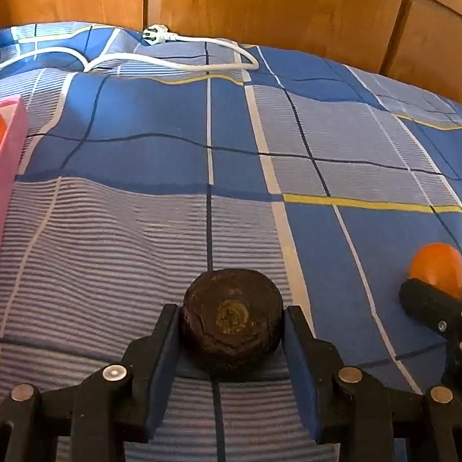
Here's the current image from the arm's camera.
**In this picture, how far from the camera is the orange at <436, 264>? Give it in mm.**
136mm

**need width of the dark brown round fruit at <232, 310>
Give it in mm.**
37mm

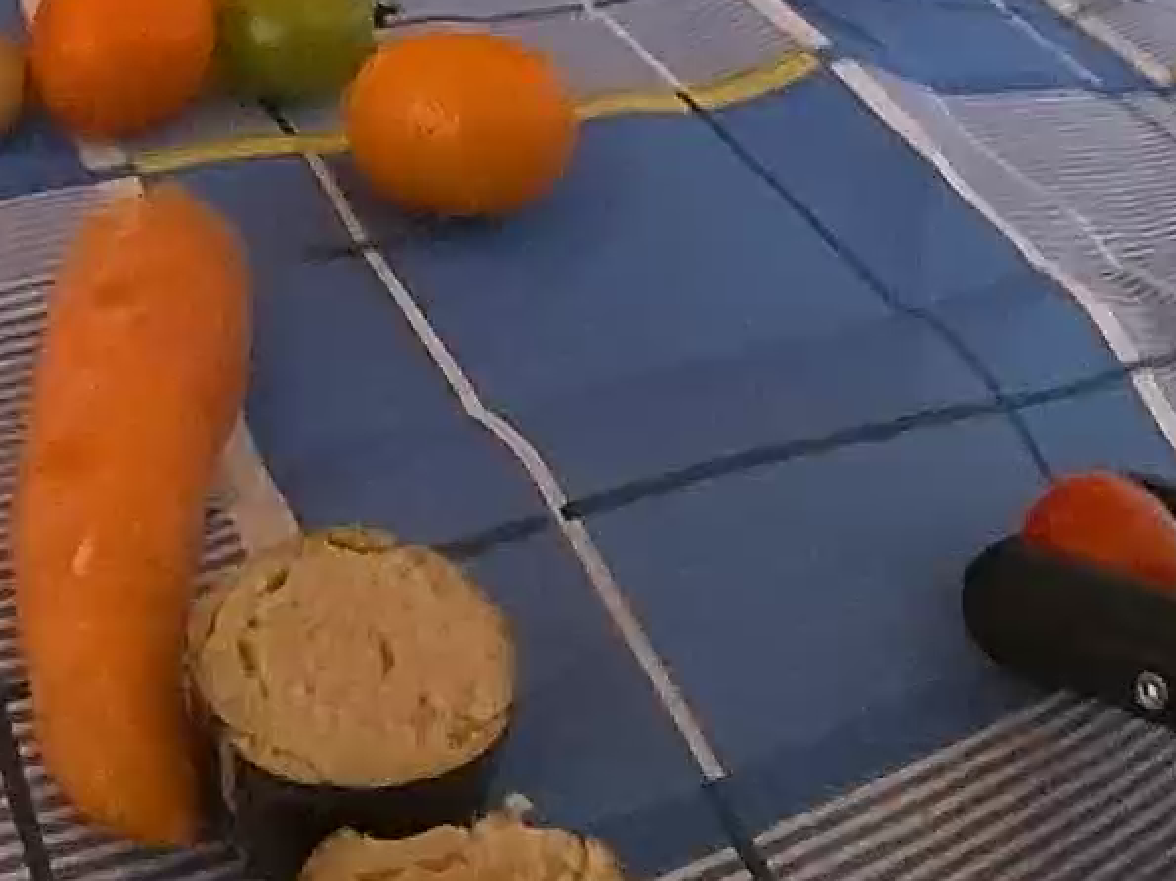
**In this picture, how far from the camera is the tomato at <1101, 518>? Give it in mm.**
157mm

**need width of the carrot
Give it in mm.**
22mm

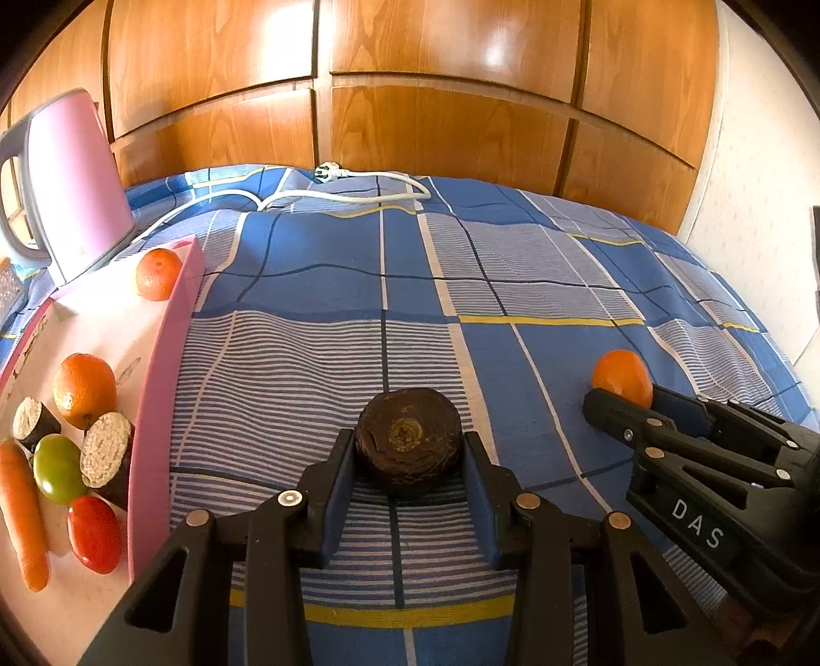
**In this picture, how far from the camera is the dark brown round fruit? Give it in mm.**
111mm

